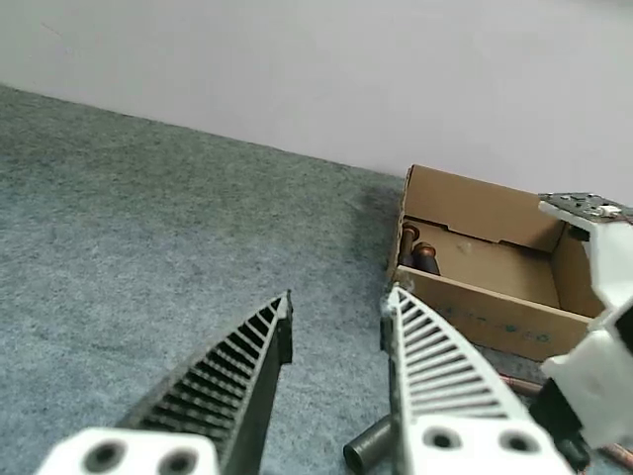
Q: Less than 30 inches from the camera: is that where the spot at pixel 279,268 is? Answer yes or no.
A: yes
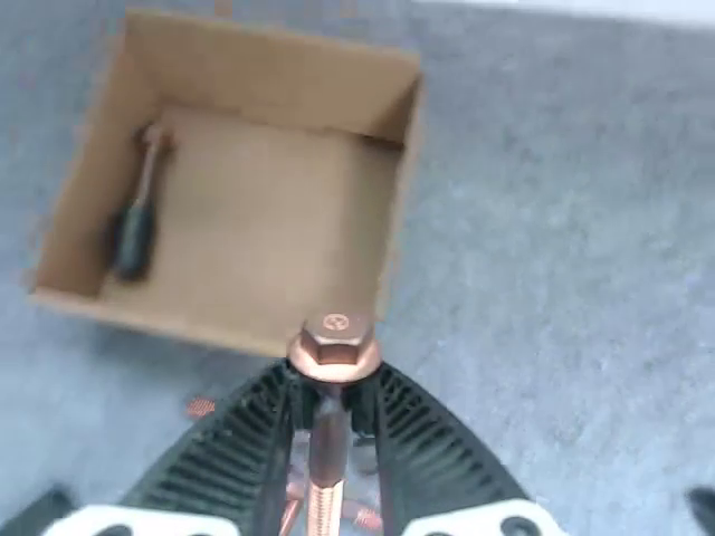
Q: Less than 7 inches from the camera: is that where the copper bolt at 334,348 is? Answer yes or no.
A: yes
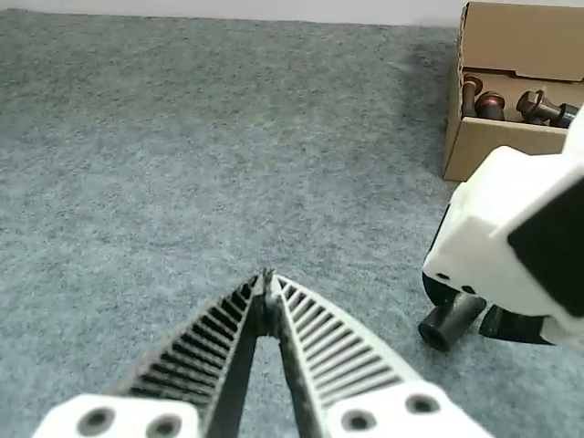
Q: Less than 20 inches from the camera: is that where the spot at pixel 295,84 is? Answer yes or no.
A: yes
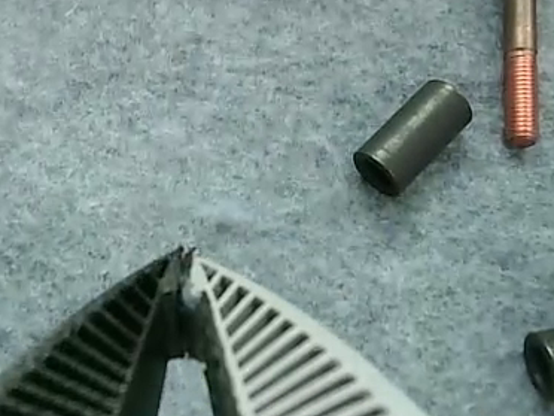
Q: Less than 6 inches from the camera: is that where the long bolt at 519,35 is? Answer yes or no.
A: no
